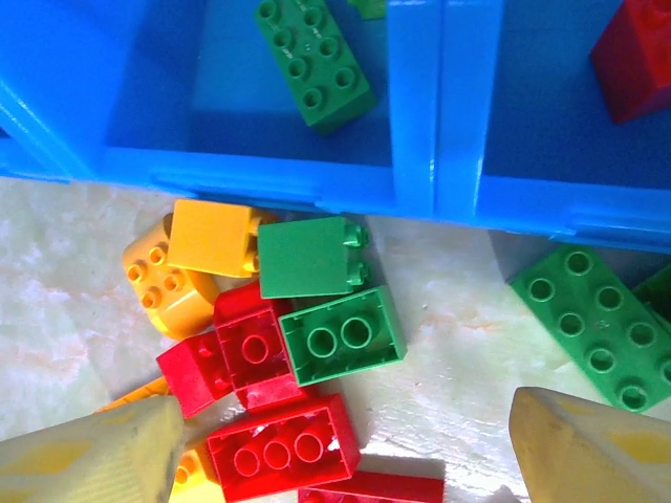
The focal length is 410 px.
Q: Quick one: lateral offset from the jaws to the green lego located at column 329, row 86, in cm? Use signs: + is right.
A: -0.6
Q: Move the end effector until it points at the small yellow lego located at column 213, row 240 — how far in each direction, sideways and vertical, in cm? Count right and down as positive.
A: (-5.8, 0.0)
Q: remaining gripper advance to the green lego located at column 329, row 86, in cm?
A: 12.2
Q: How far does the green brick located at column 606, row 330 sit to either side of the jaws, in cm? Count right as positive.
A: 9.6
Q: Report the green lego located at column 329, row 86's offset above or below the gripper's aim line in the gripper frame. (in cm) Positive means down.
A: -6.3
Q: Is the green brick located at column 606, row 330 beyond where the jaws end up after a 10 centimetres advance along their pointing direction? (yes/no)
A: No.
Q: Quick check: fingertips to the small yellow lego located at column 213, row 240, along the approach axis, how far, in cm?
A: 9.9
